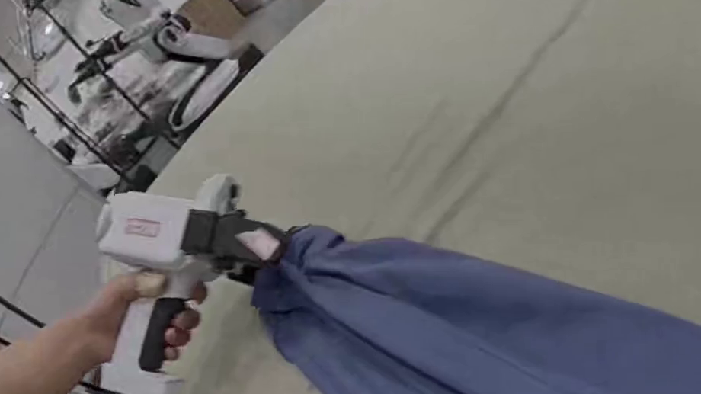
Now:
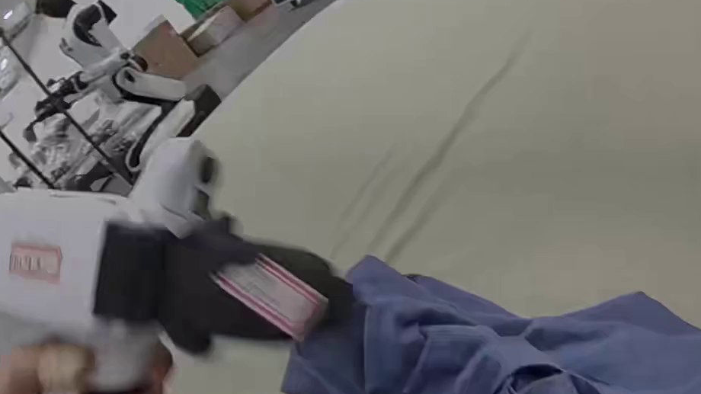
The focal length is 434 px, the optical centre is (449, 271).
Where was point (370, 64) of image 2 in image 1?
[420, 15]
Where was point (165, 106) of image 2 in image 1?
[209, 65]
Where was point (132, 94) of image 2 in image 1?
[175, 54]
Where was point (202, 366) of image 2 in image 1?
[224, 342]
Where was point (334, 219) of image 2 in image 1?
[374, 182]
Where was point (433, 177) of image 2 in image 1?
[490, 137]
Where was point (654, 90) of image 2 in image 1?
out of view
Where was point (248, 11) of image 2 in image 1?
out of view
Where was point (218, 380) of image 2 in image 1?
[239, 359]
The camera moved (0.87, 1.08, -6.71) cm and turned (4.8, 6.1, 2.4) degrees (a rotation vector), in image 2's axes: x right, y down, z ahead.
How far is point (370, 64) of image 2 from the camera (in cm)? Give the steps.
In image 1: (420, 15)
Lens distortion: too large to triangulate
Depth by eye ≈ 84.6 cm
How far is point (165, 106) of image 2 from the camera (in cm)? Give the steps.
In image 1: (209, 65)
Lens distortion: too large to triangulate
Depth by eye ≈ 230.2 cm
